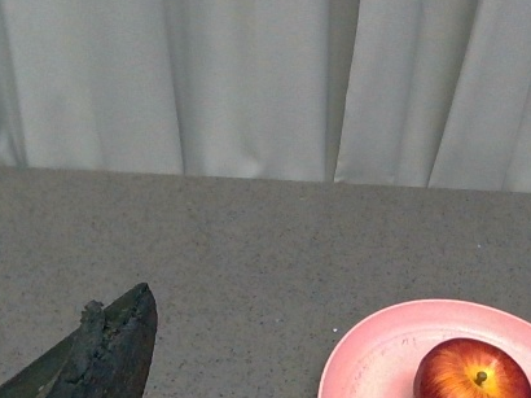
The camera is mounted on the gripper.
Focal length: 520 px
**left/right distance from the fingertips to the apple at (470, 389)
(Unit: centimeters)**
right 9.0 centimeters

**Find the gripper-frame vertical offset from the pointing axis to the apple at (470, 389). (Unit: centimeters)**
down 20.5 centimeters

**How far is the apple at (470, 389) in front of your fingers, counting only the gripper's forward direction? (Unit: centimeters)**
about 15.5 centimeters

